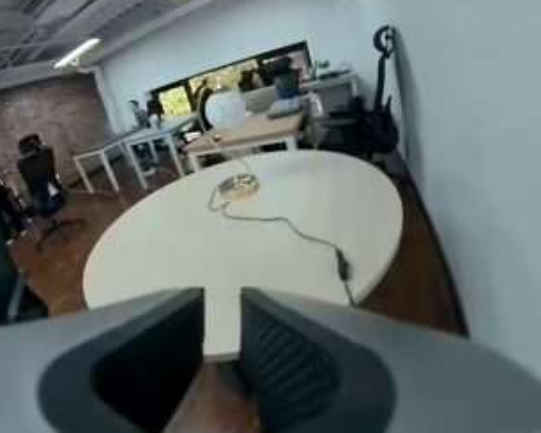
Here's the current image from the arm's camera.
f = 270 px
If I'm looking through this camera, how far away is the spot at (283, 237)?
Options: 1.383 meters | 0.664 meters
0.664 meters
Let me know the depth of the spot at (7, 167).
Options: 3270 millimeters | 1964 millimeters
3270 millimeters
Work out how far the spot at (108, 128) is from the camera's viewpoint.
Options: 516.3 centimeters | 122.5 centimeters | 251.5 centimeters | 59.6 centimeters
516.3 centimeters
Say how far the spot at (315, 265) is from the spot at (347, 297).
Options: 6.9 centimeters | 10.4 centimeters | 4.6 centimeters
10.4 centimeters
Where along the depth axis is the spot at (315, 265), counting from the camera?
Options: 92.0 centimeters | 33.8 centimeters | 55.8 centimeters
55.8 centimeters
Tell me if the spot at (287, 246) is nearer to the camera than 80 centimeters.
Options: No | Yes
Yes
